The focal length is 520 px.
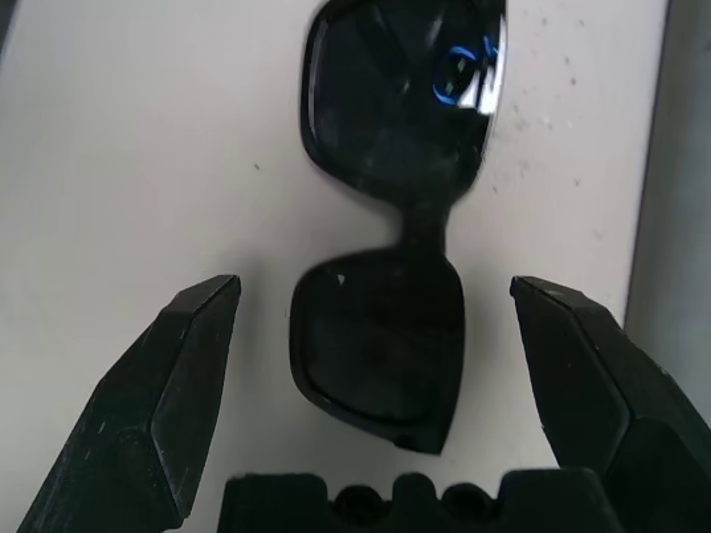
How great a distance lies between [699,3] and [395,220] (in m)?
0.107

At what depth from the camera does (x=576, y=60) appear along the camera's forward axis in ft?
0.497

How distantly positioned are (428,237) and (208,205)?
0.212 feet

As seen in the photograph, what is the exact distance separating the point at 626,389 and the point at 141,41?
0.435 ft

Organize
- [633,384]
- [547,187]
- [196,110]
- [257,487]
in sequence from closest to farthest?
[257,487] → [633,384] → [196,110] → [547,187]

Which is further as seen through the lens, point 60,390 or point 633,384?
point 60,390

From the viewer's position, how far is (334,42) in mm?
137

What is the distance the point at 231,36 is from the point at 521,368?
139 millimetres

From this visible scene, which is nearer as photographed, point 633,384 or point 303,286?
point 633,384

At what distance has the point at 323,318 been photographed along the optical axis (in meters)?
0.156

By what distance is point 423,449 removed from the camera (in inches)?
6.79

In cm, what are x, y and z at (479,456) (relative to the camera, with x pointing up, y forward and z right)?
(-6.8, 19.0, 4.4)

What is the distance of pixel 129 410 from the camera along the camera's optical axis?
0.251ft

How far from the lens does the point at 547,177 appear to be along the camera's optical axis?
0.161 m

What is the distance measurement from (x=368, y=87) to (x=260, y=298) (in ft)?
0.224

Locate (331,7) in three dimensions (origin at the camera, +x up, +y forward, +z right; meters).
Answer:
(0.069, 0.135, -0.006)

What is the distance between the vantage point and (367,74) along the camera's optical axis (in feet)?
0.458

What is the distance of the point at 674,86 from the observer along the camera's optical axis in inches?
6.24

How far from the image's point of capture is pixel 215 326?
0.107 m

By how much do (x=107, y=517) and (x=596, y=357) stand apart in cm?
8.1

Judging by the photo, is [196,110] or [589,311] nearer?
[589,311]

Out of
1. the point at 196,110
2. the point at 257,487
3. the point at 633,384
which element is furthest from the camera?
the point at 196,110

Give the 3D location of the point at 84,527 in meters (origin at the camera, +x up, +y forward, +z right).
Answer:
(-0.033, 0.064, -0.034)
